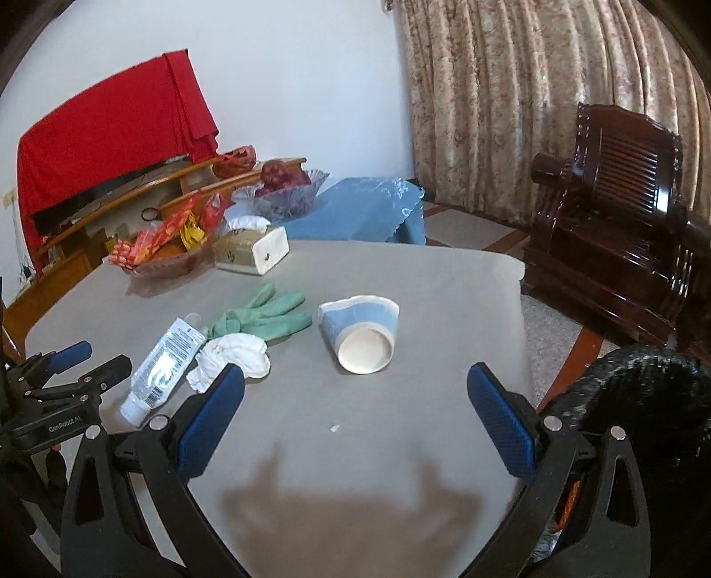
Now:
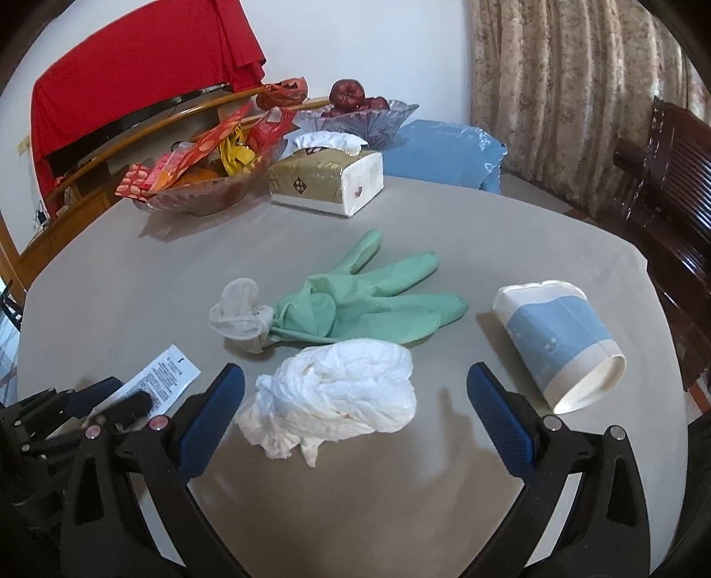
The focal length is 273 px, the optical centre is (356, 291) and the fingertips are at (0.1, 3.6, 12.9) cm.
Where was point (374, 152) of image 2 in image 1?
[278, 227]
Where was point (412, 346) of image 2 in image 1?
[275, 341]
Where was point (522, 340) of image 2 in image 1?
[326, 331]
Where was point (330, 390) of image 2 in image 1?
[222, 353]
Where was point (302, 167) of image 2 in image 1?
[231, 244]
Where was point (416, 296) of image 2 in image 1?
[281, 316]
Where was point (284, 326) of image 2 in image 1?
[213, 336]
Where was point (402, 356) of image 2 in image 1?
[255, 339]
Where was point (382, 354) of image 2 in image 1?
[245, 338]
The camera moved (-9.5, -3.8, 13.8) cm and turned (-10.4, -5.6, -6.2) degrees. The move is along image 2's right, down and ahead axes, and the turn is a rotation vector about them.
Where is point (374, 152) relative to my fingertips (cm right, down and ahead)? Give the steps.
Same point in image 1: (278, 227)
Lens distortion: too large to triangulate
Depth by eye ≈ 28.5 cm
Right of the camera ≈ 2.1 cm
Down from the camera ≈ -16.0 cm
From the fingertips = (right, down, depth) − fingertips = (2.1, -16.0, 28.5) − (0.1, 3.6, 12.9) = (2.0, -19.6, 15.6) cm
Between the fingers? no
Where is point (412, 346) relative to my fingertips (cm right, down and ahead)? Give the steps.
Same point in image 1: (275, 341)
Lens distortion: small
Without the rotation = (275, 341) rotated by (10.4, 5.6, 6.2) degrees = (302, 283)
Disparity in x = 302 − 412 = -110 px
Pixels from centre = 302 − 356 = -54 px
Depth = (focal length × move right − pixels from centre × move ahead) ÷ disparity = (273 × (-9.5) − (-54) × 13.8) ÷ (-110) = (-2593.5 − (-745.2)) ÷ (-110) = -1848.3 ÷ (-110) = 16.8 cm
Right of the camera = (x − centre x) × depth ÷ focal length = (412 − 356) × 16.8 ÷ 273 = 3.4 cm
Down from the camera = (y − centre y) × depth ÷ focal length = (346 − 291) × 16.8 ÷ 273 = 3.4 cm
From the fingertips = (right, down, depth) − fingertips = (3.4, 3.4, 16.8) − (0.1, 3.6, 12.9) = (3.3, -0.2, 3.9) cm
Between the fingers? no
